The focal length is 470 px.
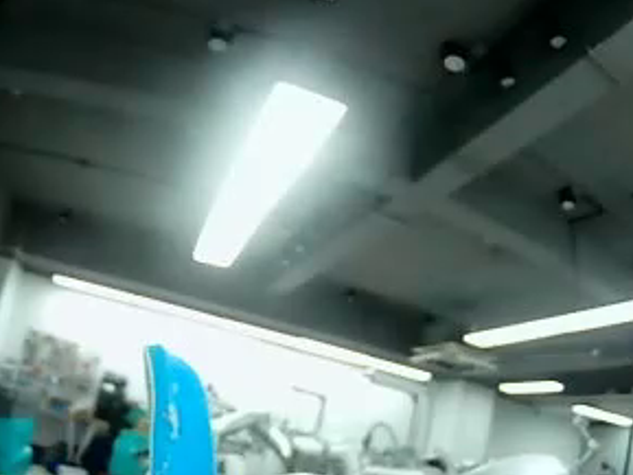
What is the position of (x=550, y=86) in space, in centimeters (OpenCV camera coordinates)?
(101.1, -64.9, 169.3)

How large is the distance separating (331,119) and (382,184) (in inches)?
38.15

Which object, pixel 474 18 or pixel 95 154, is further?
pixel 95 154

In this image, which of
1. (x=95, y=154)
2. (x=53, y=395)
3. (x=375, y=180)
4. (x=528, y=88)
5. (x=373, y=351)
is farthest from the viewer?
(x=373, y=351)

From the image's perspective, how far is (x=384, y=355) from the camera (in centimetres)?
488.2

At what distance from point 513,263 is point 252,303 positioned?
250.9 centimetres

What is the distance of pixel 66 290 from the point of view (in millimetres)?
4261

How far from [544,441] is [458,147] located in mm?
4945

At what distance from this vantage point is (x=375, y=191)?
2.895 m

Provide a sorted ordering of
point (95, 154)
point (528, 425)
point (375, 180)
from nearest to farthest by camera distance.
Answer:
1. point (375, 180)
2. point (95, 154)
3. point (528, 425)

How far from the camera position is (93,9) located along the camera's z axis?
6.800ft

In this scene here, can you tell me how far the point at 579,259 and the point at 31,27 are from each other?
12.737ft

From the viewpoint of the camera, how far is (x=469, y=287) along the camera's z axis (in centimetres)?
400.4

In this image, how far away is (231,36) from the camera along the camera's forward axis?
2230mm

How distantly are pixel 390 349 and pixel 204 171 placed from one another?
9.362 ft

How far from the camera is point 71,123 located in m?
2.805

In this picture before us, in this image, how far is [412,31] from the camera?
203.1 cm

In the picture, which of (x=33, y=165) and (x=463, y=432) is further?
(x=463, y=432)

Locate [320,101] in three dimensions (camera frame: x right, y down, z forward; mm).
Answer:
(37, -518, 1734)

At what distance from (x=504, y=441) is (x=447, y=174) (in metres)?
4.258

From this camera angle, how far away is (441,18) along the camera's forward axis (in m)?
1.921

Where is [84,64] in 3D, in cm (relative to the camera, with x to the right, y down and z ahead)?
(-122.9, -104.1, 227.4)
